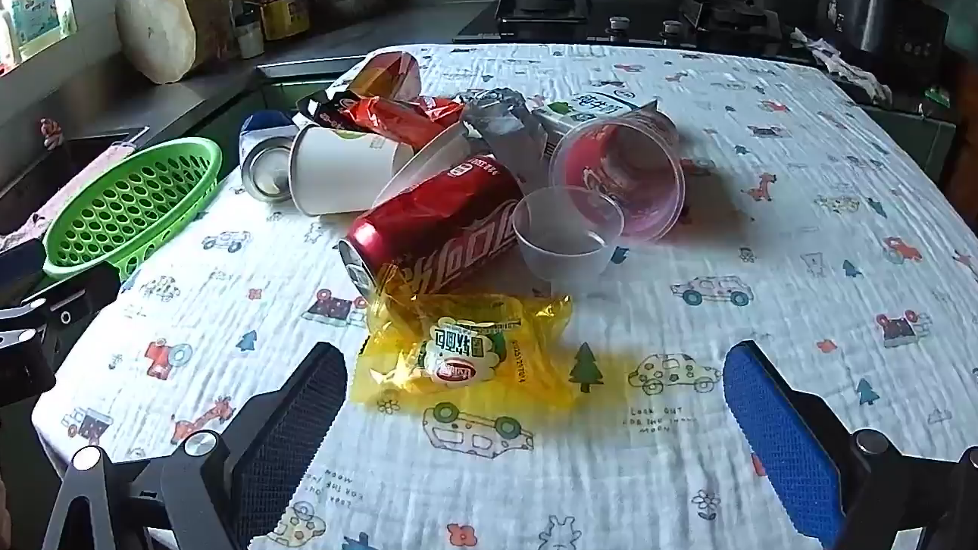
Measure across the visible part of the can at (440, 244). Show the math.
Real span ≈ 6.1 cm
Edge pixels: (411, 188), (458, 278)
Apparent span = √((458 - 411)² + (278 - 188)²) = 102 px
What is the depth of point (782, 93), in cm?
57.0
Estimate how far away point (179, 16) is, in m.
0.73
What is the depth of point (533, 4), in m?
0.94
